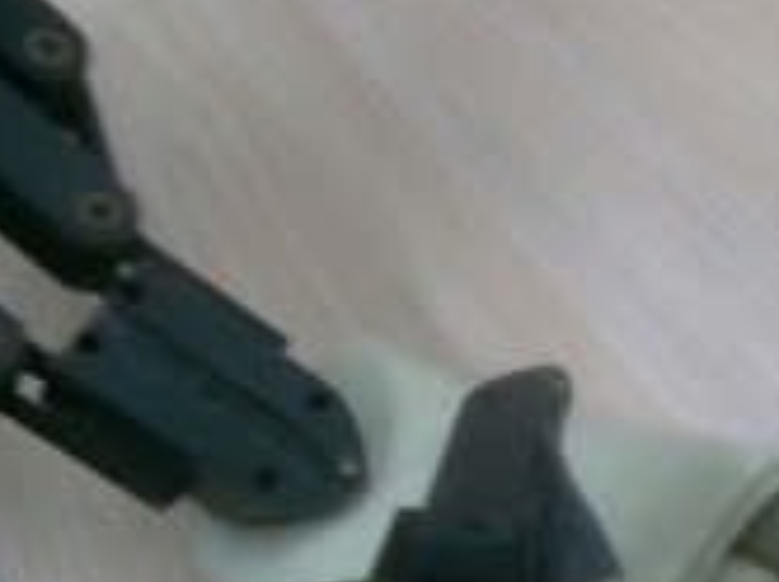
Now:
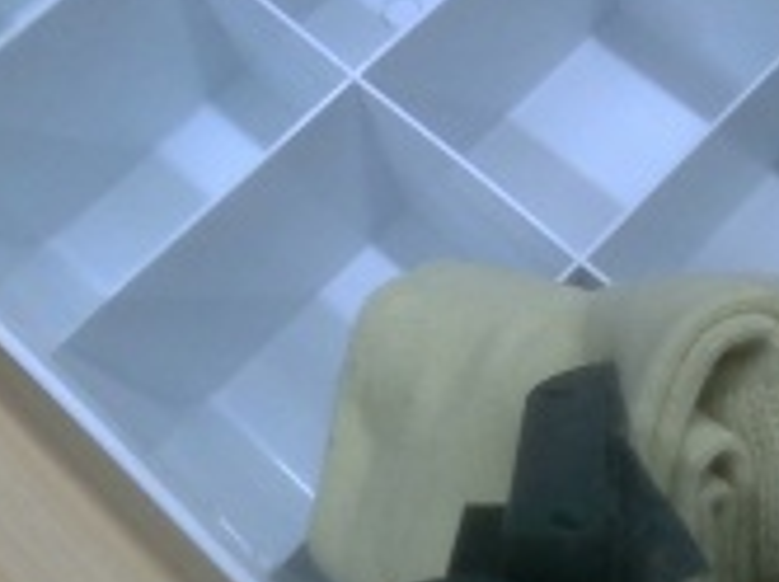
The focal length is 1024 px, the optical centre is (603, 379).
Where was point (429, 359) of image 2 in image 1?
moved
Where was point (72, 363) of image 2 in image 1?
out of view
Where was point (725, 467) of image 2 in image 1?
moved
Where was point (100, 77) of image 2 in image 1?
out of view
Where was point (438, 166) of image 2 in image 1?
out of view
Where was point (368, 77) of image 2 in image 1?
out of view
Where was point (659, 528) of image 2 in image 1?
on the gripper
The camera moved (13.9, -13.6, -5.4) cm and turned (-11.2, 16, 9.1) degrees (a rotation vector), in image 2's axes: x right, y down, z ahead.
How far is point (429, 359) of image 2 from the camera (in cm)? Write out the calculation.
Same point in image 1: it moved, so can't triangulate
Depth by eye ≈ 12.7 cm
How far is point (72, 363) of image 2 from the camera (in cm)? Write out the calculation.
Same point in image 1: out of view, so can't triangulate
Depth by eye ≈ 17.7 cm
